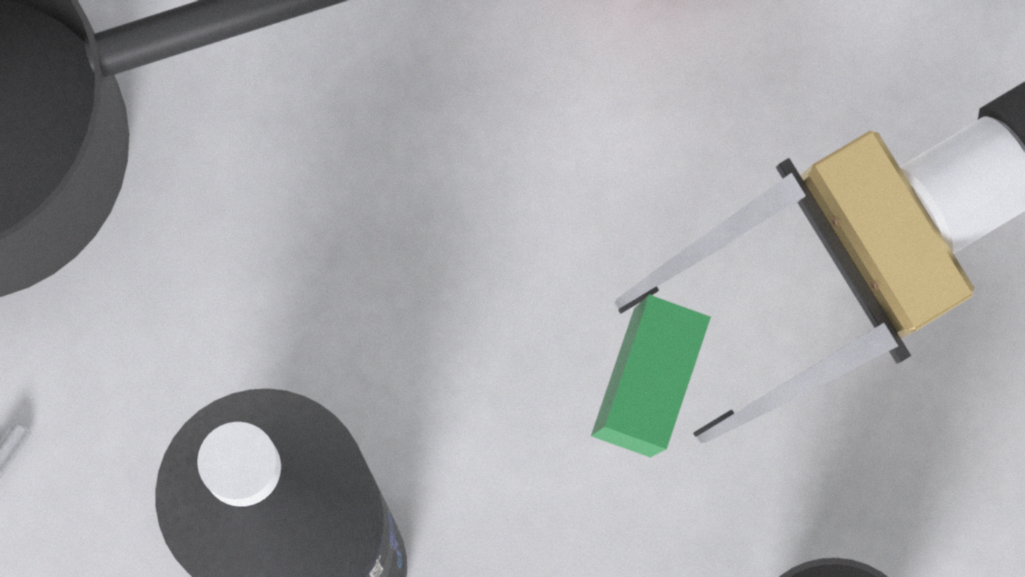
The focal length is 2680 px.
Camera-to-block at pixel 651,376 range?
Approximately 1.19 m
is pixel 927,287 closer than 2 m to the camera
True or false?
True
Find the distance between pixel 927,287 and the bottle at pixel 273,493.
Approximately 0.34 m
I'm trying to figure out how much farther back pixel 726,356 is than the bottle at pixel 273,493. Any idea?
Approximately 0.30 m
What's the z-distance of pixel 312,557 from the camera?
Approximately 1.08 m
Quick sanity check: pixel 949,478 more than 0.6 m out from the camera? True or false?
True
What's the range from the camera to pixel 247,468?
Approximately 1.02 m
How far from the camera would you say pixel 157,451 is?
Approximately 1.34 m
